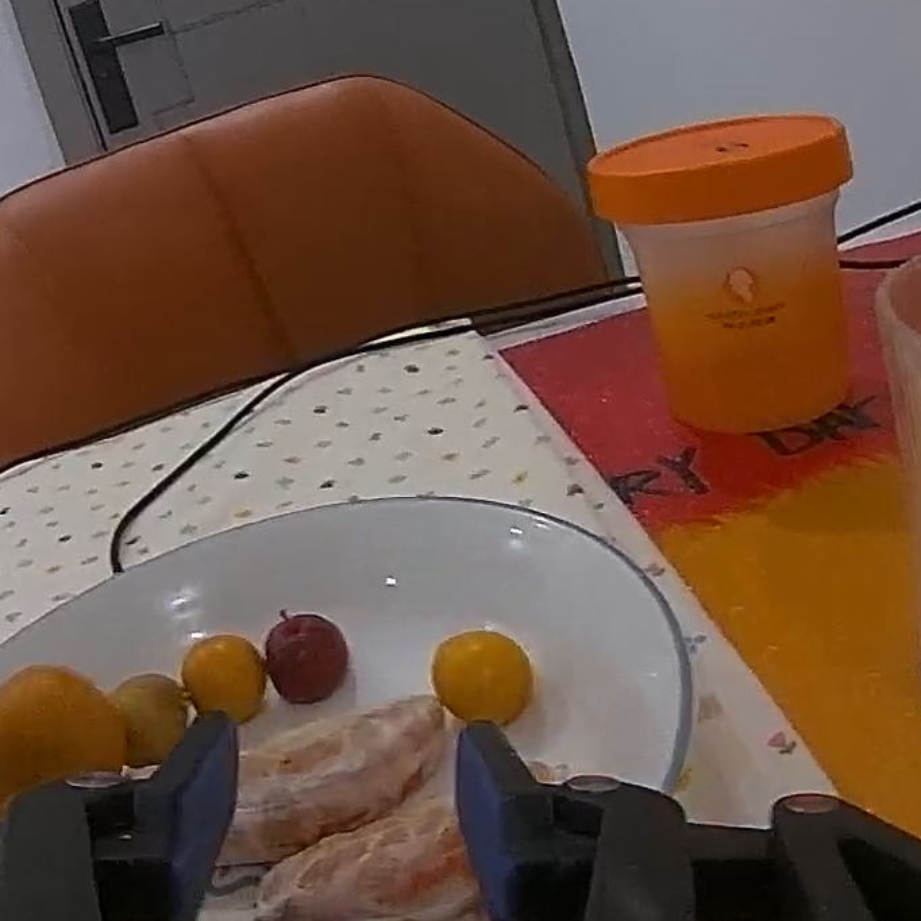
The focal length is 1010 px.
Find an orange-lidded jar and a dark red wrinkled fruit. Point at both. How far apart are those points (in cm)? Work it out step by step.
Orange-lidded jar: pixel (721, 211), depth: about 31.4 cm
Dark red wrinkled fruit: pixel (309, 655), depth: about 27.2 cm
Difference across the image: about 19.5 cm
Depth difference = 31.4 - 27.2 = 4.2 cm
Straight-line distance = sqrt(difference across the image^2 + depth difference^2) = sqrt(19.5^2 + 4.2^2) = 19.9 cm
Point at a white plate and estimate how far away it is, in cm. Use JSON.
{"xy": [399, 575], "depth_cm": 28.9}
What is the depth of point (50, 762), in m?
0.239
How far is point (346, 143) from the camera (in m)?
0.730
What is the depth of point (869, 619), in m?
0.245
